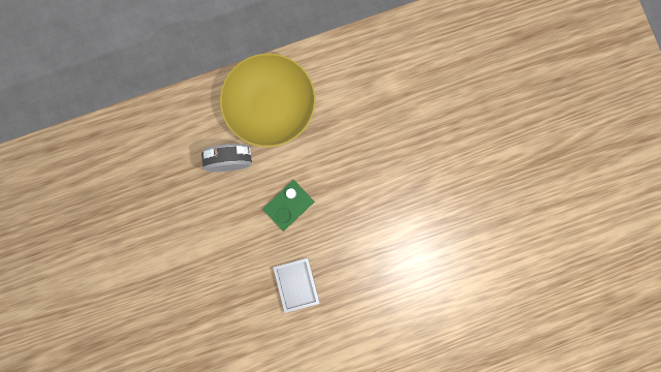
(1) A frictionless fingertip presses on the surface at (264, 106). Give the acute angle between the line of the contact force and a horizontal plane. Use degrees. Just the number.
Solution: 90
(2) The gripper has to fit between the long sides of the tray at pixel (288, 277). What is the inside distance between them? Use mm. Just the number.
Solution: 53
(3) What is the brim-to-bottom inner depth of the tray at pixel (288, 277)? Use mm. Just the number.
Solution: 14
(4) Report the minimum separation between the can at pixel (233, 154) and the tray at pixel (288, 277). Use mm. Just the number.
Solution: 183
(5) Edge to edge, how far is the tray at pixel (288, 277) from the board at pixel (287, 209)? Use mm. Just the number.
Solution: 57
